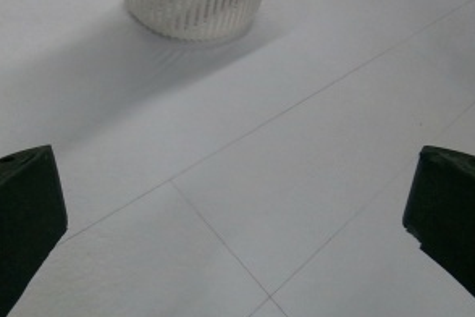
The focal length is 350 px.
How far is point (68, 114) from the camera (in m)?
0.233
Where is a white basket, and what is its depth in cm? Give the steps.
Pixel: (183, 16)
Edge pixels: (136, 18), (251, 18)
Apparent span = 251 - 136 = 115 px
Physical span ~ 9.7 cm
Distance from the camera = focal length * physical span / apparent span = 350 * 9.7 / 115 = 29.5 cm
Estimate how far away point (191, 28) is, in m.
0.280
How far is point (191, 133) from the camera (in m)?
0.245
